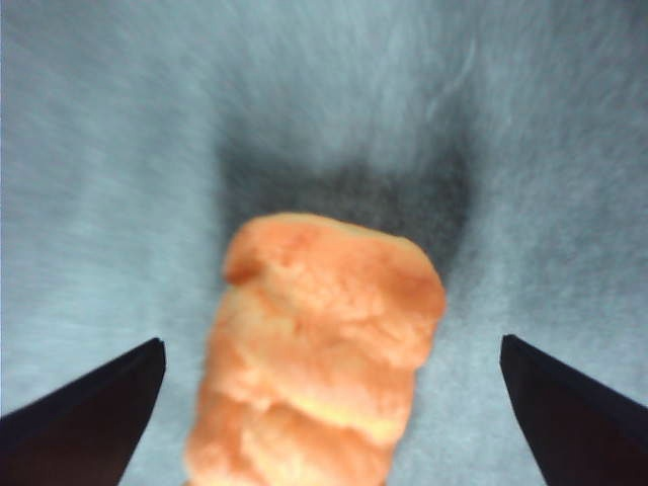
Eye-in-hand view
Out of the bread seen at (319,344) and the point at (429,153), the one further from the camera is the point at (429,153).
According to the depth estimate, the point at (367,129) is 133 millimetres from the camera.
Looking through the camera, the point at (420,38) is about 127 millimetres away.
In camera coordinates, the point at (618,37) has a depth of 121 millimetres.
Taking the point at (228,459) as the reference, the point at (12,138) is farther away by 36 millimetres.
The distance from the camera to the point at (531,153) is 129 millimetres.
